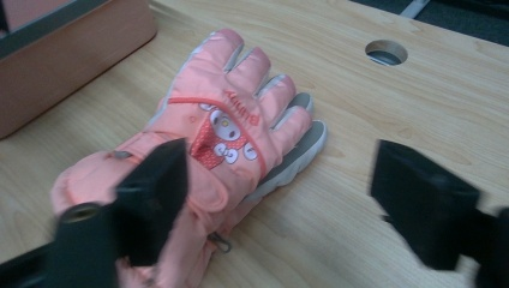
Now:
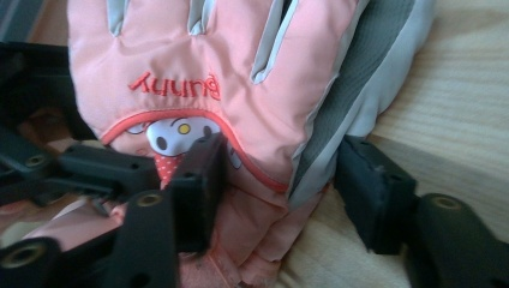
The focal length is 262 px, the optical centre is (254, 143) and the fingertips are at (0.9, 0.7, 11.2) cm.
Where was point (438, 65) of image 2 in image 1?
[320, 164]
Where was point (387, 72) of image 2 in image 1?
[304, 158]
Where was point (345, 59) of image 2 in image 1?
[297, 143]
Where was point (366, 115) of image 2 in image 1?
[292, 173]
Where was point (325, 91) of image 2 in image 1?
[290, 150]
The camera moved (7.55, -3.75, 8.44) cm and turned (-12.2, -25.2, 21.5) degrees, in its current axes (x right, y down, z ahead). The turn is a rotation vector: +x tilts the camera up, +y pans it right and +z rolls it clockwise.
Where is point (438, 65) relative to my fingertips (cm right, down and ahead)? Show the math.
Match in image 1: (320, 164)
Lens distortion: small
With the camera's turn undone = (320, 164) rotated by (12.2, 25.2, -21.5) degrees = (461, 48)
Parallax in x = 461 − 438 = 23 px
Pixels from centre = 461 − 254 = 207 px
Depth = (focal length × move right − pixels from centre × move ahead) / parallax = (262 × 7.55 − 207 × 8.44) / 23 = (1978.1 − 1747.08) / 23 = 231.02 / 23 = 10.0 cm
Right of the camera = (x − centre x) × depth / focal length = (438 − 254) × 10.0 / 262 = 7.0 cm
Down from the camera = (y − centre y) × depth / focal length = (65 − 143) × 10.0 / 262 = -3.0 cm
From the fingertips = (right, down, depth) − fingertips = (7.0, -3.0, 10.0) − (0.9, 0.7, 11.2) = (6.1, -3.7, -1.2) cm
Between the fingers? no
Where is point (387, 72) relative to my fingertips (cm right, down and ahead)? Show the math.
Match in image 1: (304, 158)
Lens distortion: small
With the camera's turn undone = (304, 158) rotated by (12.2, 25.2, -21.5) degrees = (435, 50)
Parallax in x = 435 − 387 = 48 px
Pixels from centre = 435 − 254 = 181 px
Depth = (focal length × move right − pixels from centre × move ahead) / parallax = (262 × 7.55 − 181 × 8.44) / 48 = (1978.1 − 1527.64) / 48 = 450.46 / 48 = 9.4 cm
Right of the camera = (x − centre x) × depth / focal length = (387 − 254) × 9.4 / 262 = 4.8 cm
Down from the camera = (y − centre y) × depth / focal length = (72 − 143) × 9.4 / 262 = -2.5 cm
From the fingertips = (right, down, depth) − fingertips = (4.8, -2.5, 9.4) − (0.9, 0.7, 11.2) = (3.9, -3.2, -1.8) cm
Between the fingers? no
